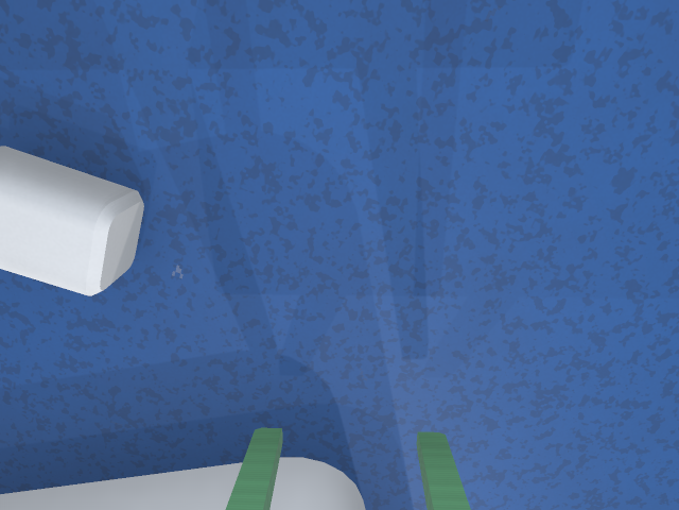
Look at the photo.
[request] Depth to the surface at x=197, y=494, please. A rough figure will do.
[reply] 135 mm
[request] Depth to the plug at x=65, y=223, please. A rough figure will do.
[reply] 91 mm
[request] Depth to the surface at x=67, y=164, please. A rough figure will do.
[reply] 108 mm
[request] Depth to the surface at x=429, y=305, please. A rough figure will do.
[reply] 120 mm
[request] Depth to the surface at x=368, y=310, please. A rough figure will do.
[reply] 121 mm
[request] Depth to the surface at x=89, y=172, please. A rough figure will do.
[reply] 108 mm
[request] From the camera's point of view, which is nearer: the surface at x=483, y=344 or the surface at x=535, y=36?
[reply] The surface at x=535, y=36
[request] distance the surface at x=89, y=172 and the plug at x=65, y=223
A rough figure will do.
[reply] 23 mm
